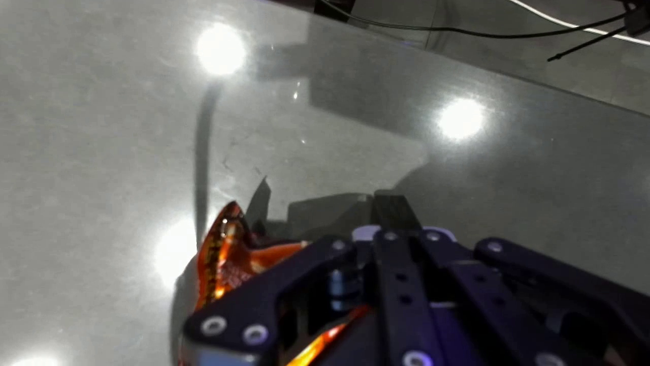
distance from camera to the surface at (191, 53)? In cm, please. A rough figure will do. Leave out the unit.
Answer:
17
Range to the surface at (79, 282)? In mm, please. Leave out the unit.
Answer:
166
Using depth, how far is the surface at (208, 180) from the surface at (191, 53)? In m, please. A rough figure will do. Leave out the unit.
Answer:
0.06
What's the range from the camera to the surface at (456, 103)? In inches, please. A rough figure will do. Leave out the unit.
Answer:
7
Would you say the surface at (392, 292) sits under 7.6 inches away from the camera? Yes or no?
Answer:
yes
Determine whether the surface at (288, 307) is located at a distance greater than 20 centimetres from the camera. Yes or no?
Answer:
no
